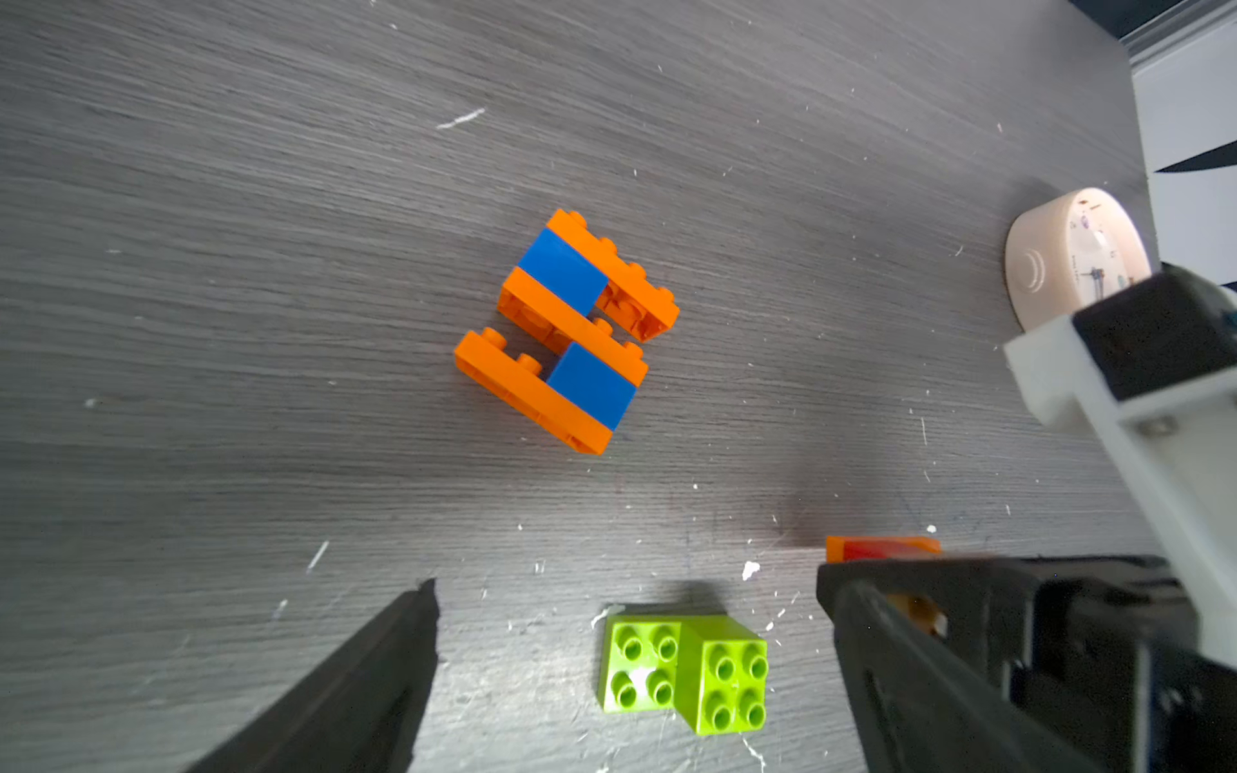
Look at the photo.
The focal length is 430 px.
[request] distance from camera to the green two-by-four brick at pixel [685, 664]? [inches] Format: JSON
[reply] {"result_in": 7.1}
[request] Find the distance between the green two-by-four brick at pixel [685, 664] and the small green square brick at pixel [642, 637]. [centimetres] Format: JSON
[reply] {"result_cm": 2.0}
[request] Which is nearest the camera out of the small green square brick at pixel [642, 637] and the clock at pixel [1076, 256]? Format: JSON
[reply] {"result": "small green square brick"}
